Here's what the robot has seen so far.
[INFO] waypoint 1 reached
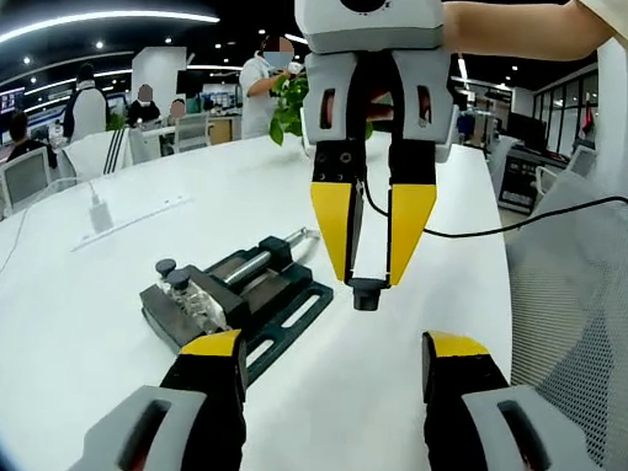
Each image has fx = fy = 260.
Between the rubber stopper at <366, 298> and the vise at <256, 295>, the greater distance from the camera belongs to the vise.
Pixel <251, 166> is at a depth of 0.75 metres.
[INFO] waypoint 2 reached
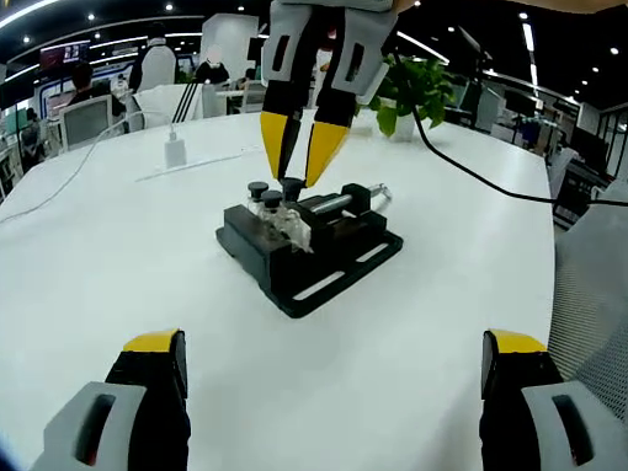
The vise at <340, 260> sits 0.23 metres from the camera.
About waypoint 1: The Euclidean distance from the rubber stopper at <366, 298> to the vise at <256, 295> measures 0.13 metres.
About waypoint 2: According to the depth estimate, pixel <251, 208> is 0.22 metres from the camera.
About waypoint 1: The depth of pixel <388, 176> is 0.65 metres.
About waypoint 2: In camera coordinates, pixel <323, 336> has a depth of 0.17 metres.
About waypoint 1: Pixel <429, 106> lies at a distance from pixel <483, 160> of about 1.28 metres.
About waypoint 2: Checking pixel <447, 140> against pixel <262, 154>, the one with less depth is pixel <262, 154>.
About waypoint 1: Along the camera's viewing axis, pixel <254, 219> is 0.42 metres out.
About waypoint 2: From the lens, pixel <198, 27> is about 3.94 metres away.
